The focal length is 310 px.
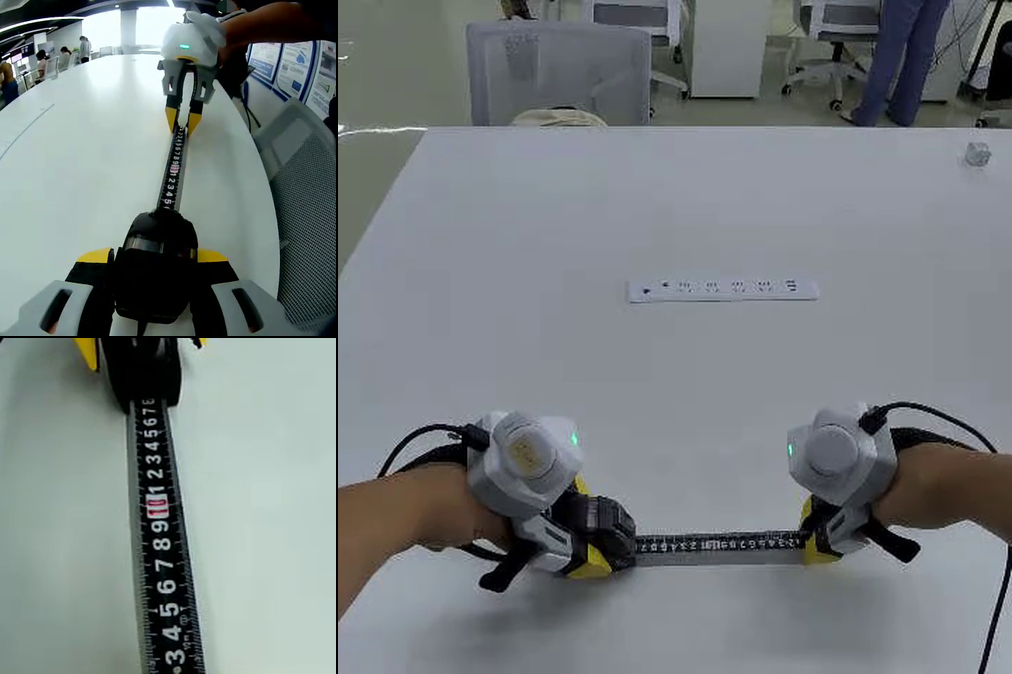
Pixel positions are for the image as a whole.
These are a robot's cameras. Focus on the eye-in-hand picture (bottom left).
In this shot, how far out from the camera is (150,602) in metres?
0.123

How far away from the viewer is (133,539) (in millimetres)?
149

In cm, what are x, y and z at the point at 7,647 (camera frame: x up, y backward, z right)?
(-7.0, -13.2, -8.6)

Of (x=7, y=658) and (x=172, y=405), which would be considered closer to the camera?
(x=7, y=658)

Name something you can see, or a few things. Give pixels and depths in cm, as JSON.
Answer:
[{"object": "blade", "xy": [163, 566], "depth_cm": 13.2}]

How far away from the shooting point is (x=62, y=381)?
0.230 meters

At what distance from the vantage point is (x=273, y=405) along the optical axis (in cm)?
19.3

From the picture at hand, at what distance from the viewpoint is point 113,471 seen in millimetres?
176

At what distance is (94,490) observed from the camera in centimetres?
17.1

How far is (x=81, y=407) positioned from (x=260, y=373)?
0.134m

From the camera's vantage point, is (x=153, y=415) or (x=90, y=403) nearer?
(x=153, y=415)

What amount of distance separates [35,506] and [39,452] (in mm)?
42

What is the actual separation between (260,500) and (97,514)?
8.8cm

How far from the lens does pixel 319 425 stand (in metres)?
0.182

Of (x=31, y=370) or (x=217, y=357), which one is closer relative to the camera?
(x=217, y=357)

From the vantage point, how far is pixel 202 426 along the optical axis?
0.613 feet

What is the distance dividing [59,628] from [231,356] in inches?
9.01

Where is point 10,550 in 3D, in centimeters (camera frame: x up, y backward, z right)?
(-2.2, -15.9, -9.1)
